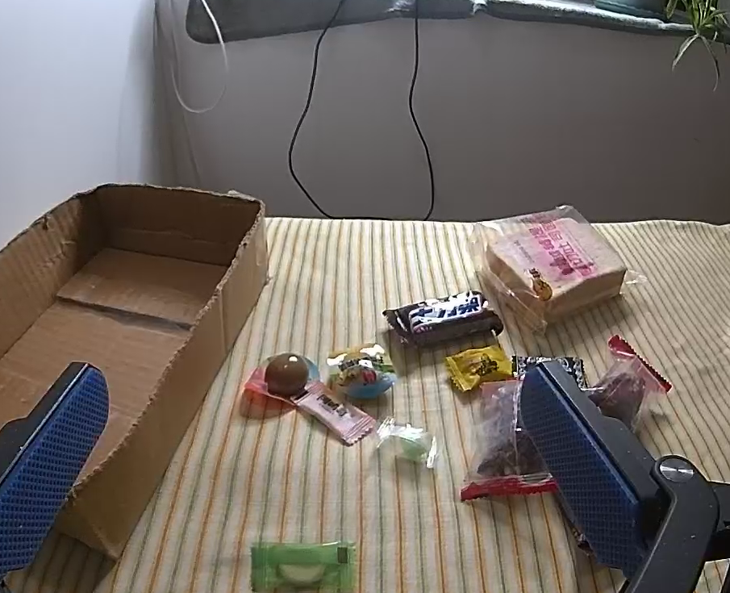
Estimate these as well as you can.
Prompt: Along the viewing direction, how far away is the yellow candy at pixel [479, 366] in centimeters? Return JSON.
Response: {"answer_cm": 30.5}

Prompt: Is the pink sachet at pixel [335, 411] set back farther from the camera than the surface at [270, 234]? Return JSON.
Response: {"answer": false}

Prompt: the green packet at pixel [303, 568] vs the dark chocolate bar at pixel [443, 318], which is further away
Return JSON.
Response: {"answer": "dark chocolate bar"}

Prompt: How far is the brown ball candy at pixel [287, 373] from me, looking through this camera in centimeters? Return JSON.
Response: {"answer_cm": 29.2}

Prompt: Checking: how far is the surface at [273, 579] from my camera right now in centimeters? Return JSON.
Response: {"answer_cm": 19.9}

